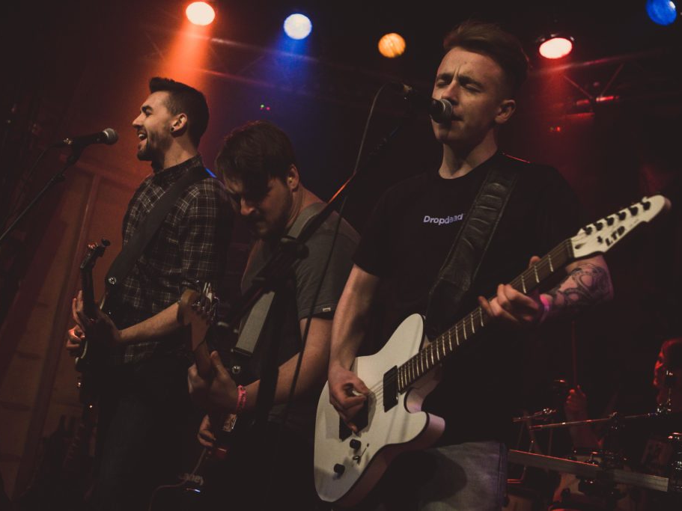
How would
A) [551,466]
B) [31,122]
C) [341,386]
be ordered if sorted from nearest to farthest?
1. [341,386]
2. [551,466]
3. [31,122]

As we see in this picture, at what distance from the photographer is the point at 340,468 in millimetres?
2444

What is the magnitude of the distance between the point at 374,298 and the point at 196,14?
4.99 metres

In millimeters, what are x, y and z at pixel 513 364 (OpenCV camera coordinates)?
(564, 356, 2199)

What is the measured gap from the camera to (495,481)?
2131 mm

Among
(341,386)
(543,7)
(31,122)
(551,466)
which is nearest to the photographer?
(341,386)

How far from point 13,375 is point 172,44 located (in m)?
3.70

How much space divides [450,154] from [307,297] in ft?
2.91

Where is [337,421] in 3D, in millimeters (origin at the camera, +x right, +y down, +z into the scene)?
(-14, 638, 2602)

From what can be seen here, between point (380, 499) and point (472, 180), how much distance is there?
3.98ft

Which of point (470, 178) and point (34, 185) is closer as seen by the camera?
point (470, 178)

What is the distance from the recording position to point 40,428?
683 centimetres

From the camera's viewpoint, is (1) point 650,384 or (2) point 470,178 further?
(1) point 650,384

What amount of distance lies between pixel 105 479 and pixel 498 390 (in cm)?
184

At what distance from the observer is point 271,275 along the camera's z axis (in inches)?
84.1

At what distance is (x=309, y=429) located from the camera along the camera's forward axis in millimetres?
2939

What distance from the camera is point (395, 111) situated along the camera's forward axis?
7.49m

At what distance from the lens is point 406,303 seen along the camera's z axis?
8.20ft

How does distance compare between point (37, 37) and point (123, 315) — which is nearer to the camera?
point (123, 315)

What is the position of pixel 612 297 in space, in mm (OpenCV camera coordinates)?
(845, 131, 2096)

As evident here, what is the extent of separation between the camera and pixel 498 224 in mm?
2360

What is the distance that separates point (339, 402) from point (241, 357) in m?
0.89

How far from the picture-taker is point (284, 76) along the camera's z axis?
23.8 feet
